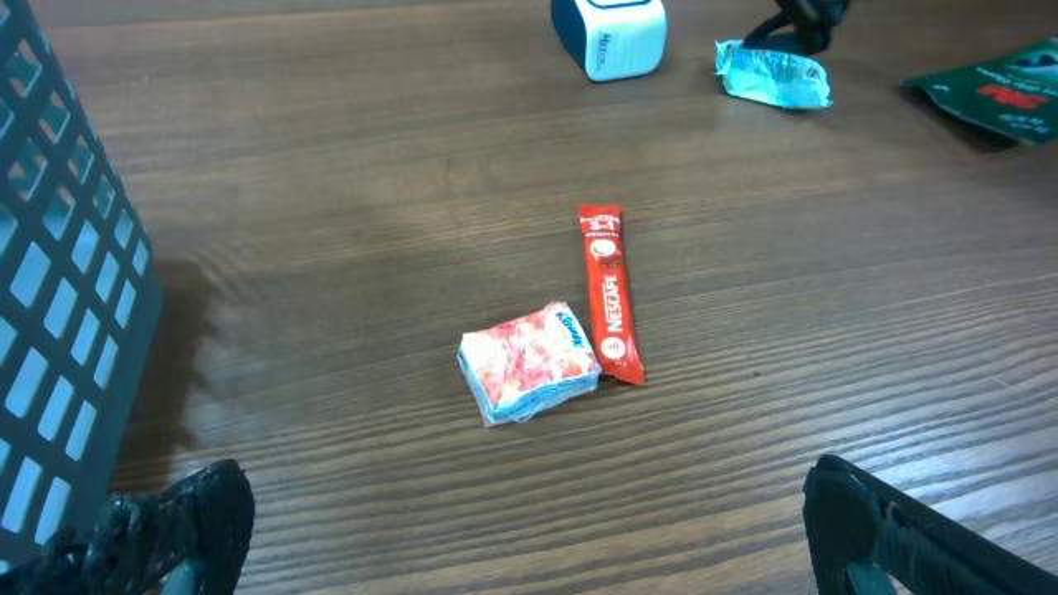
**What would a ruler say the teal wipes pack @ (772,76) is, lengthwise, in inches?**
around 4.3 in

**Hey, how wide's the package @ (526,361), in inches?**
roughly 2.8 in

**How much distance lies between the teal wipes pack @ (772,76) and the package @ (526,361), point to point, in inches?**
Close to 16.2 in.

